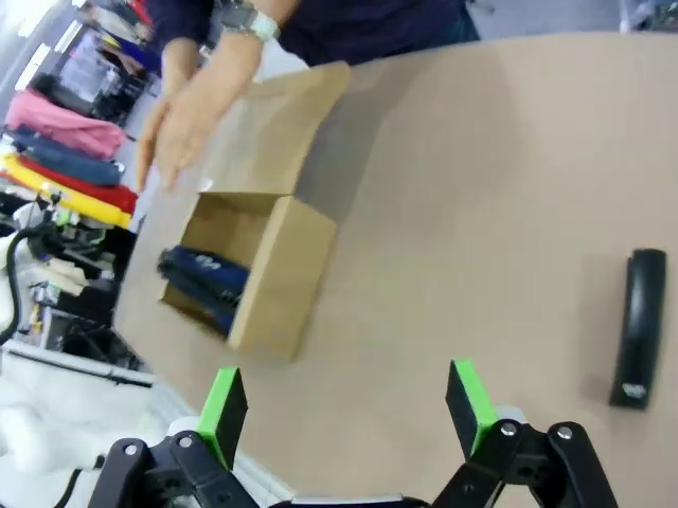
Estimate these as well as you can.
Q1. Please identify which of pixel (614, 120) and pixel (40, 243) is nearest the camera.
A1. Pixel (614, 120).

Q2. Please identify which of the box seen at (279, 289) and pixel (77, 49) is nearest the camera.
A2. The box seen at (279, 289).

Q3. Please identify which of pixel (78, 297) and pixel (393, 200) is nearest the camera.
A3. Pixel (393, 200).

Q4. Please identify which of pixel (110, 31) and pixel (198, 289) is nearest the camera.
A4. Pixel (198, 289).

